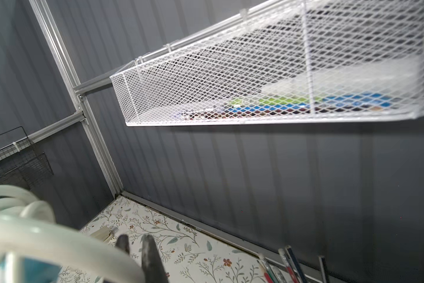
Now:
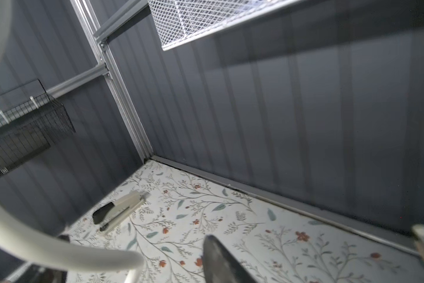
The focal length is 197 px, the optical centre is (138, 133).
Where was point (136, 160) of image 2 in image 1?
[107, 196]
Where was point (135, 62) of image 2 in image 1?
[109, 115]
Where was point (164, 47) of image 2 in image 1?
[128, 125]
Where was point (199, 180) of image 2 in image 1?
[159, 216]
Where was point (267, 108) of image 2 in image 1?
[203, 165]
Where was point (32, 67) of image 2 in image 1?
[16, 116]
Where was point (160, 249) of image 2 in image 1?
hidden
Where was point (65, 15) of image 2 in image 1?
[49, 71]
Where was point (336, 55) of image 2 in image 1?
[235, 140]
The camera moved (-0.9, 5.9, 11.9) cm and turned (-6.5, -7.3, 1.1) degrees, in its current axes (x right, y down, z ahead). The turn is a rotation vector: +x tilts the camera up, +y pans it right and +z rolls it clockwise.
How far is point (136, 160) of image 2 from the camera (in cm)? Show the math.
In image 1: (107, 196)
Lens distortion: small, but non-square pixels can throw off triangulation
Depth by eye ≈ 82.8 cm
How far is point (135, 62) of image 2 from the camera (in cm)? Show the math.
In image 1: (109, 115)
Lens distortion: small, but non-square pixels can throw off triangulation
Depth by eye ≈ 61.7 cm
